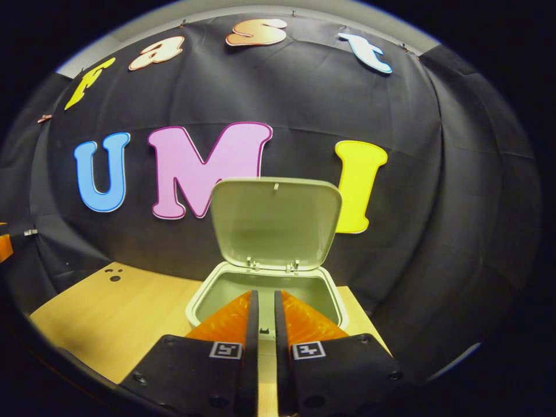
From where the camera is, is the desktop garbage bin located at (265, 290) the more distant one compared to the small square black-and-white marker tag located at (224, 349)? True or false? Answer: True
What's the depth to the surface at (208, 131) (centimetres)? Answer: About 42.2 cm
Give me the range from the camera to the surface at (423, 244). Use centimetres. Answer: About 51.7 cm
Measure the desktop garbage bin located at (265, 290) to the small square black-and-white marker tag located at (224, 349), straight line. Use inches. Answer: About 12.5 in
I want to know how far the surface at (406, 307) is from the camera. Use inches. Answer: About 19.2 in
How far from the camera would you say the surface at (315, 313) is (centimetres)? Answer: About 10.5 cm
